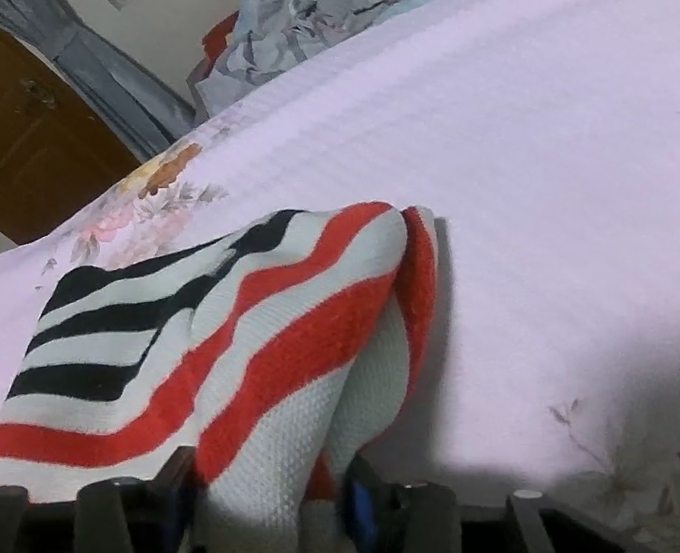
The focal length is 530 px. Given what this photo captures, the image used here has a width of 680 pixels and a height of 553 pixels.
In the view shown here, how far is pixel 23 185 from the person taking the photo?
193.1cm

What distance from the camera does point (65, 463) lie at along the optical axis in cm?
16.0

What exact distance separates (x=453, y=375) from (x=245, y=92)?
0.994m

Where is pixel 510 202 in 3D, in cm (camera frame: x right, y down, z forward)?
(6.7, -3.0, 20.2)

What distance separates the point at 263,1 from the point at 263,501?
1162mm

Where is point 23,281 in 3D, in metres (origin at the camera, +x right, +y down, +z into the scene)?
(-0.316, -0.002, 0.470)

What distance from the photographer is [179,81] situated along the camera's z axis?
1.710m

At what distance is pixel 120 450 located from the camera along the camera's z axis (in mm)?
158

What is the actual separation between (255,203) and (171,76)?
1.616 metres

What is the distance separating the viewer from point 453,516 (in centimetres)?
8.1

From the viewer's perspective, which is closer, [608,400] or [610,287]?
[608,400]

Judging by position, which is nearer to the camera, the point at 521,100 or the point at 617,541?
the point at 617,541

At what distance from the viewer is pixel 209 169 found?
0.383 meters

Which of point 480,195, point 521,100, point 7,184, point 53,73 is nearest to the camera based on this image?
point 480,195

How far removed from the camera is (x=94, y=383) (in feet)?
0.614

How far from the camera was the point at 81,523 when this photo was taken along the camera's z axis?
2.73 inches

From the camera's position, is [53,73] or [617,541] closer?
[617,541]

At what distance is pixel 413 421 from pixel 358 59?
0.910 feet

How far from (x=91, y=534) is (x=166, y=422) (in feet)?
0.308

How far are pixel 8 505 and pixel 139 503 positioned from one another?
2.5 cm

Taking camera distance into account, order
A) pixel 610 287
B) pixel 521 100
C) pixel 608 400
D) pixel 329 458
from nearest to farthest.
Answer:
pixel 329 458, pixel 608 400, pixel 610 287, pixel 521 100

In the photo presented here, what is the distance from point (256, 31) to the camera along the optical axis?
1053mm

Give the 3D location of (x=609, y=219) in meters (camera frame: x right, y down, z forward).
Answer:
(0.096, -0.022, 0.173)
